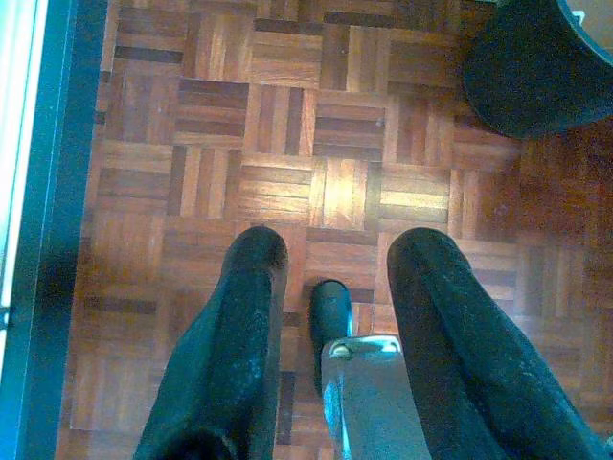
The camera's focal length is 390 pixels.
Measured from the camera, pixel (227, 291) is 6.9 cm away.
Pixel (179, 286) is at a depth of 61.5 cm.
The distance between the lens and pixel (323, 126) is 64.9 cm.
